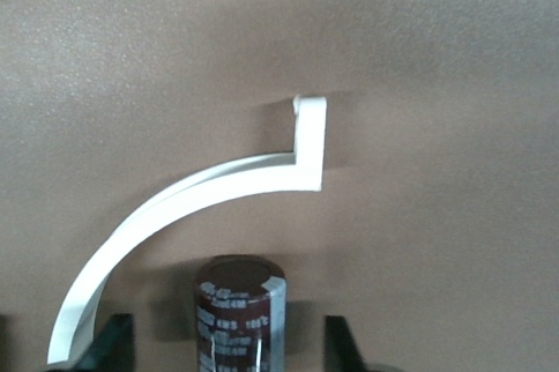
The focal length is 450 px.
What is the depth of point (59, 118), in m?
0.146
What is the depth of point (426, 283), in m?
0.160
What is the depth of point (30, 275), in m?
0.162
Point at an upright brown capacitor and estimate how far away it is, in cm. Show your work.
Pixel: (241, 337)
Opposite edges: (196, 339), (284, 339)
Span in the image = 284 - 196 = 88 px
Real span ~ 2.7 cm
Depth = focal length * real span / span in the image = 450 * 2.7 / 88 = 13.8 cm
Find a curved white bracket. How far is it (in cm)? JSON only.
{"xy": [195, 203], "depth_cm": 12.8}
